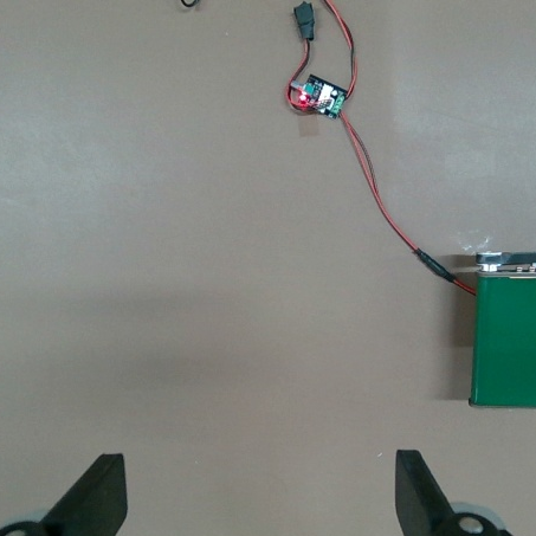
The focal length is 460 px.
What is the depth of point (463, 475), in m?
0.613
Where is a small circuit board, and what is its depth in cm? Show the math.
Position in the image: (321, 95)
Edge pixels: (298, 86), (342, 105)
Apparent size = √((342 - 298)² + (105 - 86)²) = 48 px
Real size ≈ 5.7 cm
Distance from the camera = focal length × real size / apparent size = 460 × 5.7 / 48 = 54.6 cm
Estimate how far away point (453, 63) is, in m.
0.529
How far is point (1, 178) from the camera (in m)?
0.579
